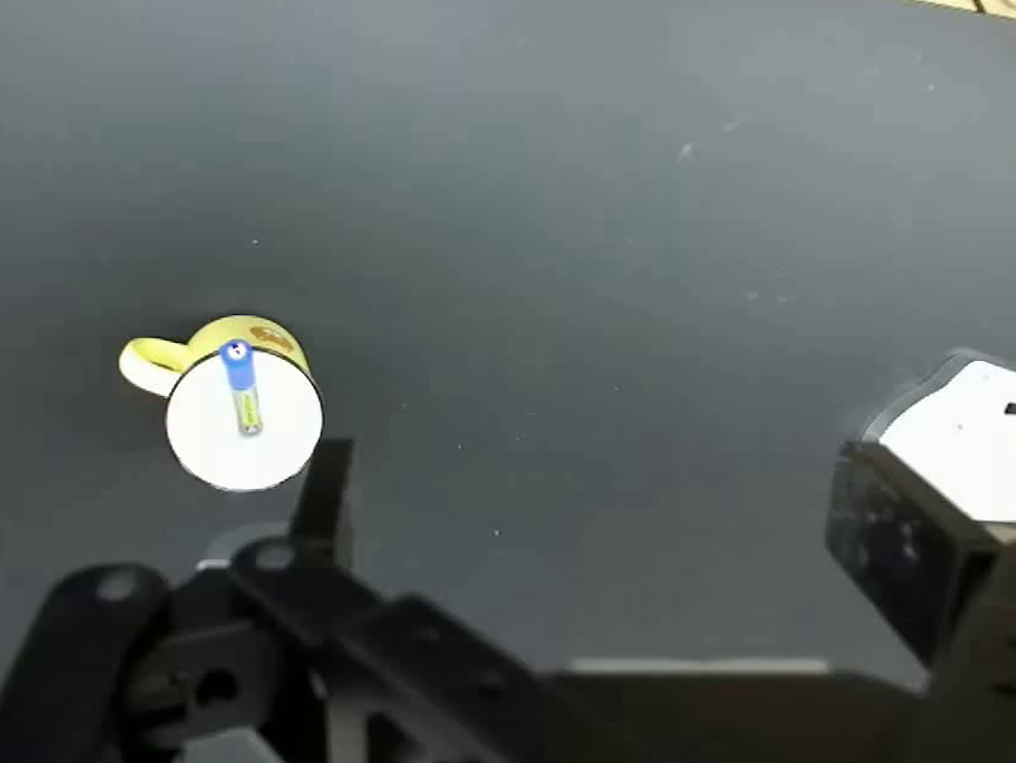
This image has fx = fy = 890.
range the blue marker near (239, 350) to the mug near (244, 441): 0.069 meters.
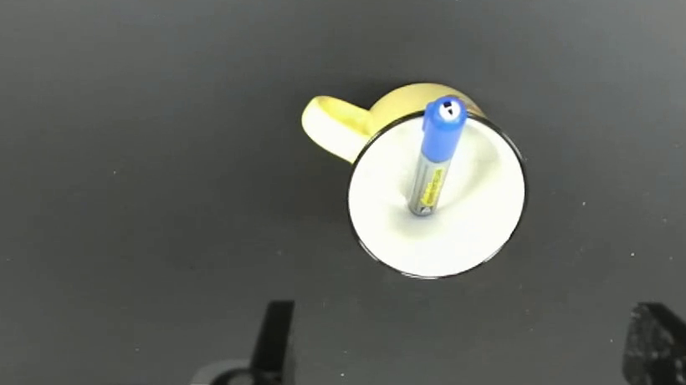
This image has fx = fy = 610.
range the mug near (435, 245) to the blue marker near (446, 112): 0.086 meters.
